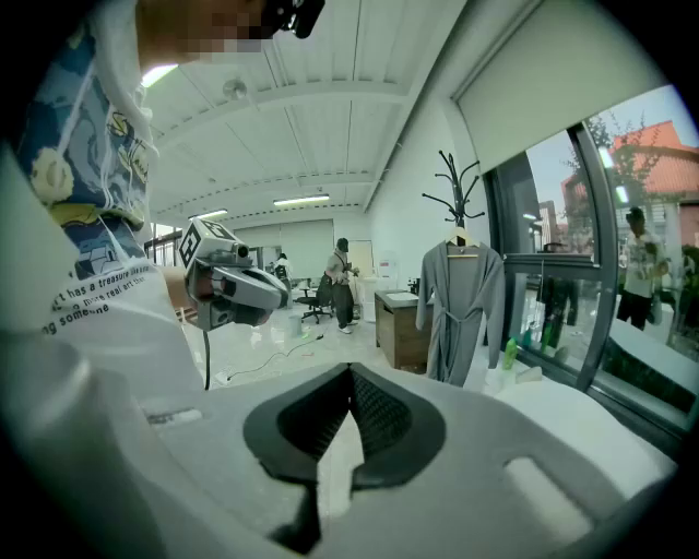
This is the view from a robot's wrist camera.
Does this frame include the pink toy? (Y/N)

N.

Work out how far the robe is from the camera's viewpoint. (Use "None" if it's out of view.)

0.76 meters.

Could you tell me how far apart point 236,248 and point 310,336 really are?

2.48 meters.

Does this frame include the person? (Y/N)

Y.

